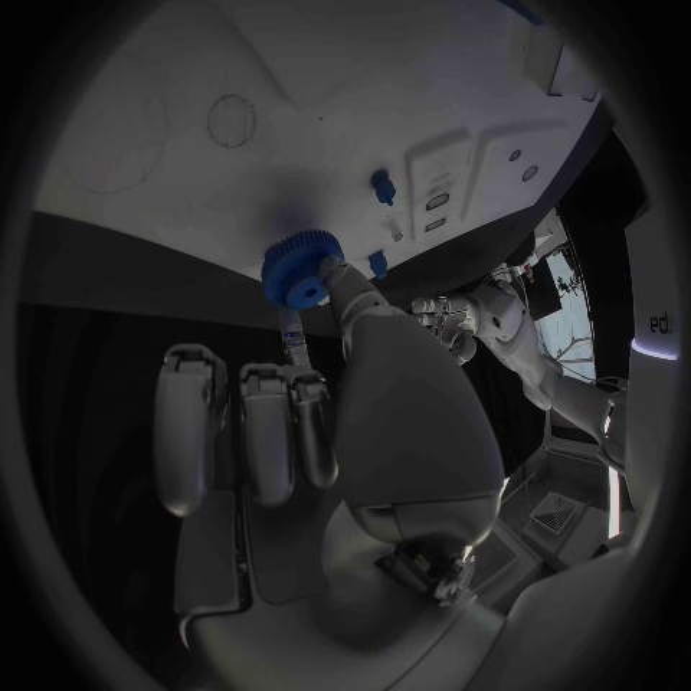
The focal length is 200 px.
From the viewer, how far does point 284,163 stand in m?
0.099

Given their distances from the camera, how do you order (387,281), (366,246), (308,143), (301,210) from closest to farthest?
(308,143)
(301,210)
(366,246)
(387,281)

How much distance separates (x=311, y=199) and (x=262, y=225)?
43 mm

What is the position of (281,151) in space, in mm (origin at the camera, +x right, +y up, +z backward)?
(-35, 92, -91)

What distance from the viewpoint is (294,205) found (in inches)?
5.31

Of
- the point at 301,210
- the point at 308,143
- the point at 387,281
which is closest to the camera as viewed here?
the point at 308,143

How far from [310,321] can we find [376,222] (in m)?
0.259

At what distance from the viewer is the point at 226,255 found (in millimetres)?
152

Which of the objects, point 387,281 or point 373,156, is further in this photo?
point 387,281

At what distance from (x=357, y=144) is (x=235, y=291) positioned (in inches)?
7.16

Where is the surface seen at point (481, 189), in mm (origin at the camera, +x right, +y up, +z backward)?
(161, 141, -158)

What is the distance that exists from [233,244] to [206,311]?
11.4cm

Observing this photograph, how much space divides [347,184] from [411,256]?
18.3 cm

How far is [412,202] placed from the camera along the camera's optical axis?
0.159 metres

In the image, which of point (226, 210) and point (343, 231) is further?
point (343, 231)

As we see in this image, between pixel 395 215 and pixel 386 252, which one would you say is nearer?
pixel 395 215

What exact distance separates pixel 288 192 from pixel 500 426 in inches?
60.49

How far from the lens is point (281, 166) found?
10.0 cm

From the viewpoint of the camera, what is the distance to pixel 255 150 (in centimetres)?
8.4

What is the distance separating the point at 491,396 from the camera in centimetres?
104.1

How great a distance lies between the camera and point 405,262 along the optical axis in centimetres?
30.3

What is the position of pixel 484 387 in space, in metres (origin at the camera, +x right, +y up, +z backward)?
(0.948, -0.231, -1.056)

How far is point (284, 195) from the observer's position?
0.123 m
